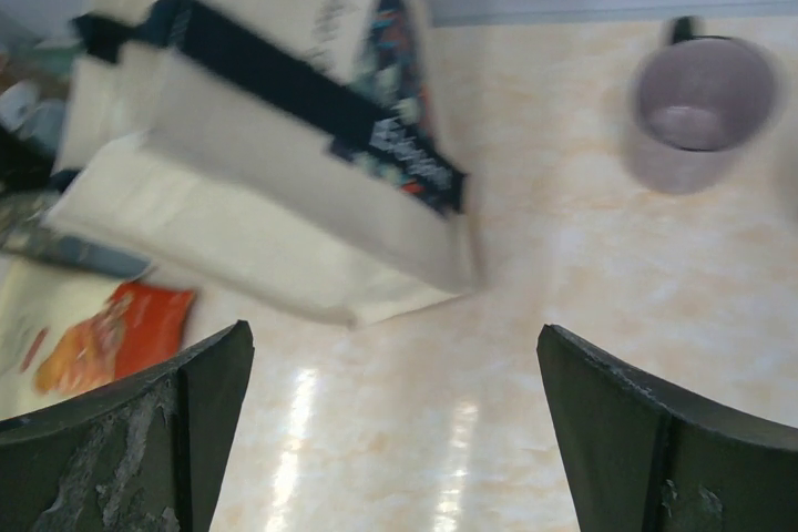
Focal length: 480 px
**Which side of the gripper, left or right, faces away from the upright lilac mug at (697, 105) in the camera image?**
left

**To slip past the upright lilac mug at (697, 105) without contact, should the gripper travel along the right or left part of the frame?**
left

